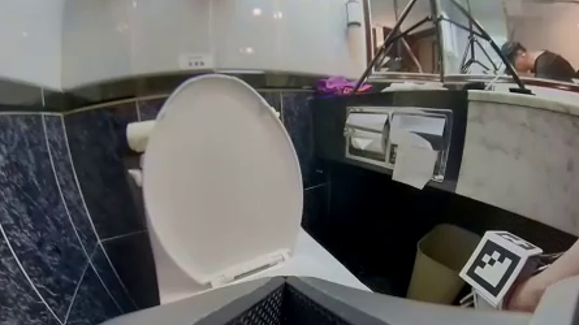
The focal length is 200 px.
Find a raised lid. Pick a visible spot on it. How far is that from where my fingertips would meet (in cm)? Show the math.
Where the fingertips would meet: pixel (295, 268), depth ≈ 11.0 cm
Raised lid: pixel (221, 172), depth ≈ 41.7 cm
Forward = object depth − fingertip depth = 41.7 − 11.0 = 30.7 cm
Right of the fingertips ≈ -13.9 cm
Down from the fingertips ≈ -6.6 cm
Distance = √(forward² + right² + down²) = √(30.7² + (-13.9)² + (-6.6)²) = 34.3 cm
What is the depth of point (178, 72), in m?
0.496
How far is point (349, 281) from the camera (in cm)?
38.9
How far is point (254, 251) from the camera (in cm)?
44.9
